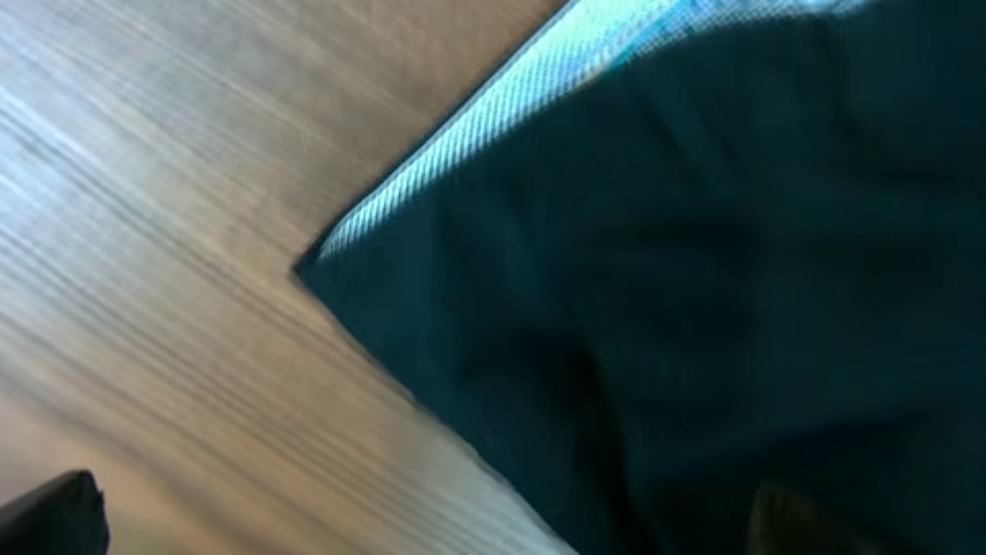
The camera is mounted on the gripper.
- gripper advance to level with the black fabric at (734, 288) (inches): 4.7
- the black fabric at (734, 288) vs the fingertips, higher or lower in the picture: higher
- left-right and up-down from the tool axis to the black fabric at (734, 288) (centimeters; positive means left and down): -9.8, 2.8
